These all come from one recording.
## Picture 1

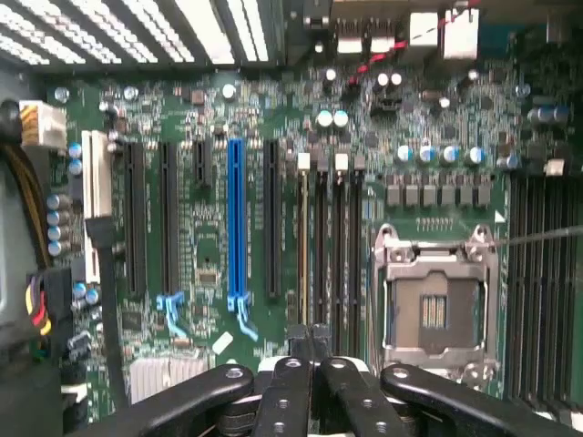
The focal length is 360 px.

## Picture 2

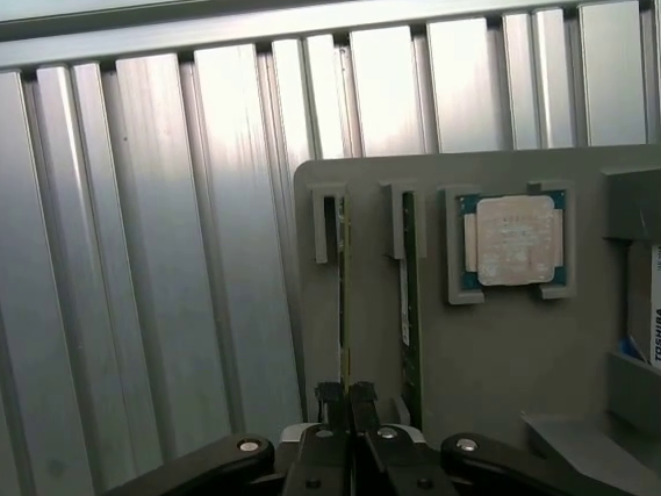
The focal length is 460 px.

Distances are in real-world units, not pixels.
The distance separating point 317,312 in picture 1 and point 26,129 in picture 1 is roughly 0.186 m.
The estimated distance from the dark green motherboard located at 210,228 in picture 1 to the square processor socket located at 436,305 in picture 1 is 0.142 m.
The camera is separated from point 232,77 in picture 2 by 0.234 m.
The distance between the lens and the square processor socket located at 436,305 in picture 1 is 0.211 m.
